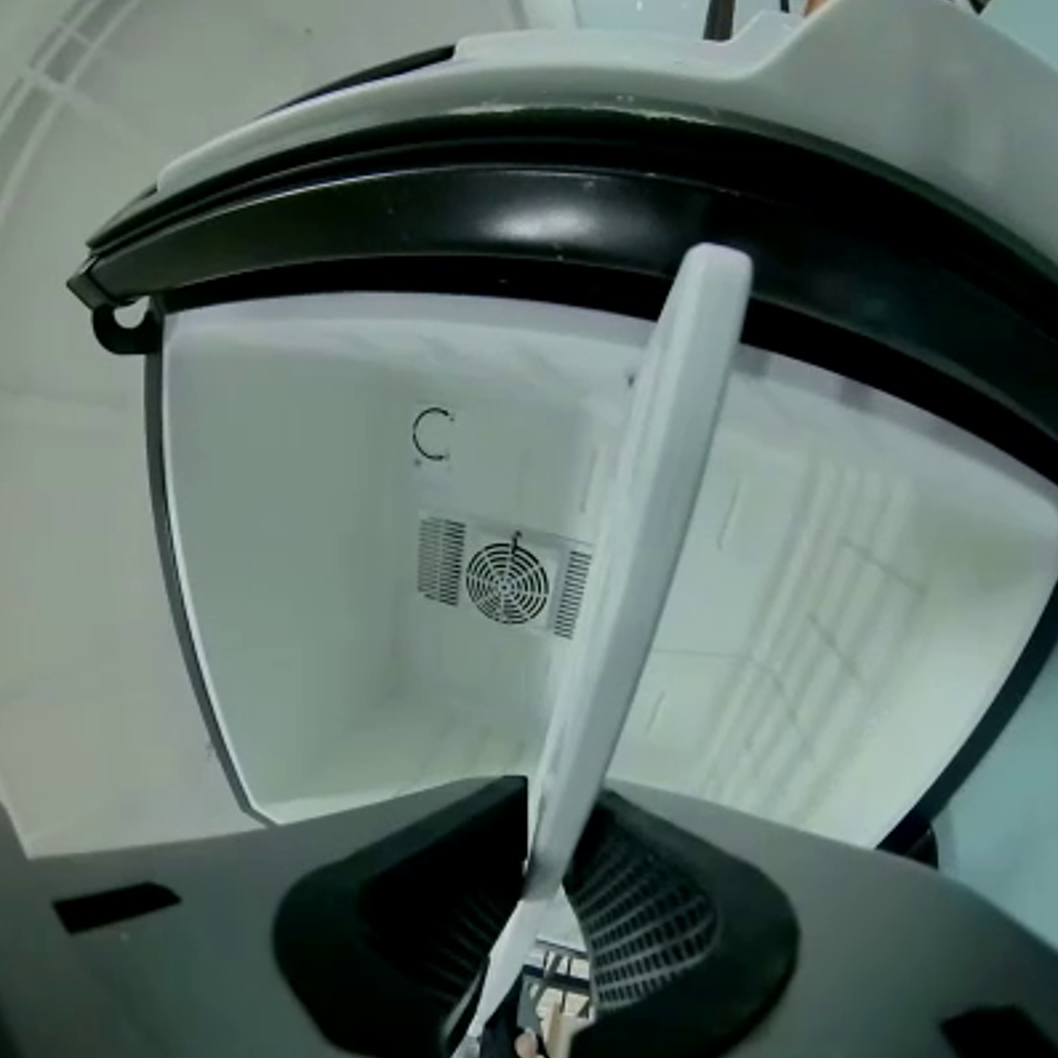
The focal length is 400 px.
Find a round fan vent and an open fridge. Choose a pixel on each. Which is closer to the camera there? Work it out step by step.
Round fan vent: pixel (510, 582), depth: about 36.6 cm
Open fridge: pixel (297, 614), depth: about 28.5 cm
Comparison: 28.5 < 36.6
Closer to the camera: open fridge
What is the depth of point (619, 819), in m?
0.080
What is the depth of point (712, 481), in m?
0.299
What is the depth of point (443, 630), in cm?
40.6
